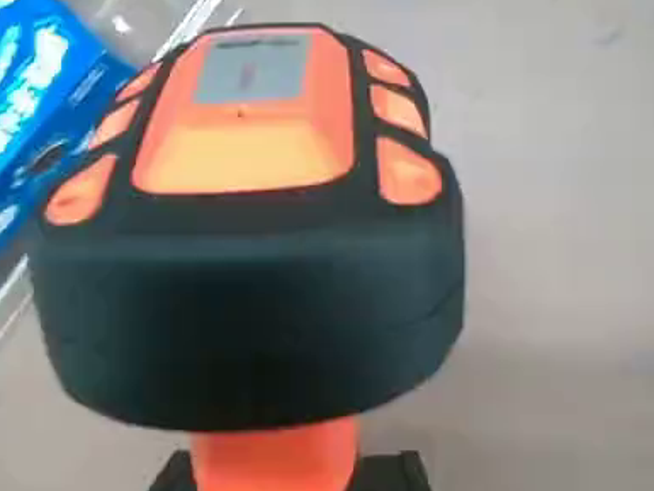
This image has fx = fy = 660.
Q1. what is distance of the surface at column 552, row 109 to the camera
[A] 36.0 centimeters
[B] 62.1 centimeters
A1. A

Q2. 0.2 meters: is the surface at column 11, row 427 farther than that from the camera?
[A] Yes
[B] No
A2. A

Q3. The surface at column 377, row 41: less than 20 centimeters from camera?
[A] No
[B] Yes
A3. A

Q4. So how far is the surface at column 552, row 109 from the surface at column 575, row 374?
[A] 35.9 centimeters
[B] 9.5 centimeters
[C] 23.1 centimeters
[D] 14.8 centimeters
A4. D

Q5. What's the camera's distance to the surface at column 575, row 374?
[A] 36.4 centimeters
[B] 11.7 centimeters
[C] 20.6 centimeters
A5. A

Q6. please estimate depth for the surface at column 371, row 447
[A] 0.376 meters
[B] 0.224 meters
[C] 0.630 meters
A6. A

